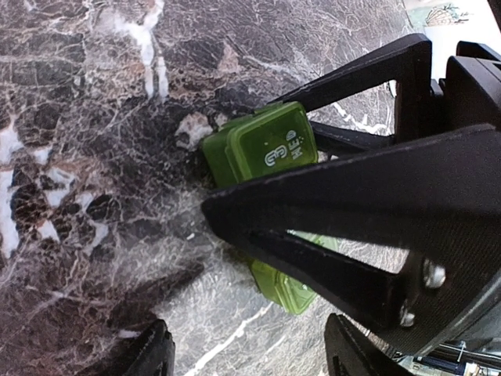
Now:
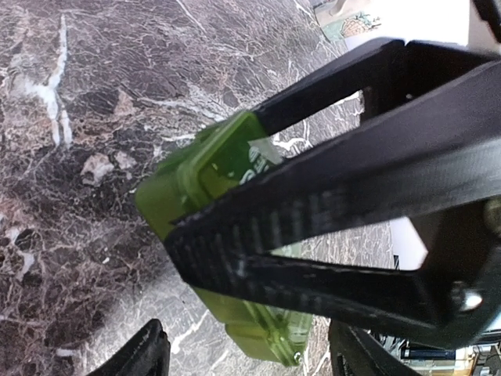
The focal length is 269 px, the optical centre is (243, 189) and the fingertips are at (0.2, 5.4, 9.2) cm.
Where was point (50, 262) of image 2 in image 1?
[127, 235]
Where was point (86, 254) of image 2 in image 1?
[170, 228]
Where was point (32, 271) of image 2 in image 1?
[104, 244]
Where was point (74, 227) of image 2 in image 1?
[161, 196]
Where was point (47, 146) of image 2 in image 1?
[137, 96]
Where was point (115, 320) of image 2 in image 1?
[188, 302]
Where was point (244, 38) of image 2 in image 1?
[344, 10]
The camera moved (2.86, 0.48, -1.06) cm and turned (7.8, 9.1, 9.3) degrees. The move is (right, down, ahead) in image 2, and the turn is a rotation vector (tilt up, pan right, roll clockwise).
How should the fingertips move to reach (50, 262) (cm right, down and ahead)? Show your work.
Same point in image 1: (127, 235)
Lens distortion: too large to triangulate
Depth by eye ≈ 8.5 cm
Right of the camera ≈ -7.7 cm
Down from the camera ≈ 2.9 cm
From the fingertips = (right, down, depth) − fingertips = (-7.7, 2.9, 8.5) − (0.2, 5.4, 9.2) = (-7.9, -2.5, -0.7) cm
Between the fingers? no
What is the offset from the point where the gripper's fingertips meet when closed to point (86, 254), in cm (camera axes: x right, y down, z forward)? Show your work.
Same point in image 1: (170, 228)
Lens distortion: too large to triangulate
Depth by eye ≈ 9.8 cm
Right of the camera ≈ -6.6 cm
Down from the camera ≈ 2.7 cm
From the fingertips = (right, down, depth) − fingertips = (-6.6, 2.7, 9.8) − (0.2, 5.4, 9.2) = (-6.8, -2.7, 0.6) cm
Between the fingers? no
